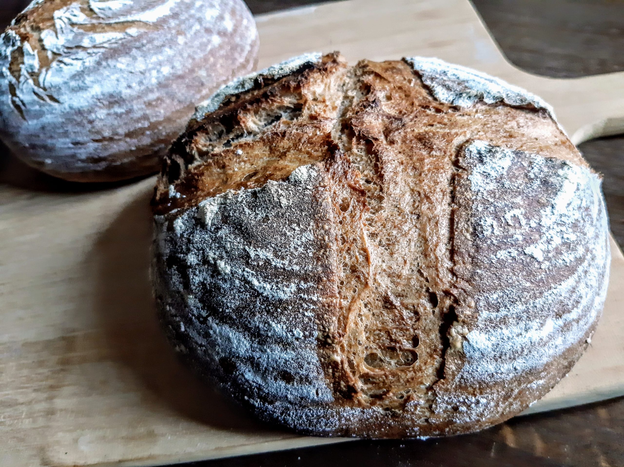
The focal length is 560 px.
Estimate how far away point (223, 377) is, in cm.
27.0
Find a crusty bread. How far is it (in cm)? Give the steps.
Position in the image: (378, 247)
Edges: (156, 225), (606, 269)
Apparent size = sqrt((606 - 156)^2 + (269 - 225)^2) = 452 px
Physical size: about 21.0 cm
Distance from the camera = focal length * physical size / apparent size = 560 * 21.0 / 452 = 26.0 cm
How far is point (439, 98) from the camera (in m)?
0.293
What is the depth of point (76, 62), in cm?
34.3
